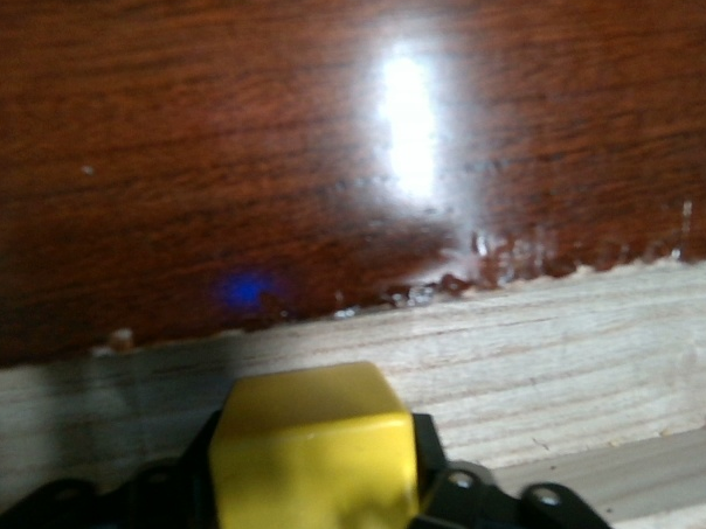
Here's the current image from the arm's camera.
Under 3 inches from the camera, the spot at (x=527, y=378)? No.
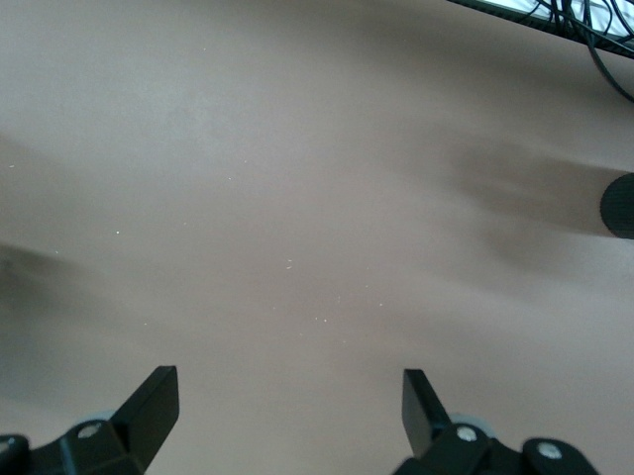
Under 40 inches from the camera, the spot at (x=259, y=232)? Yes.
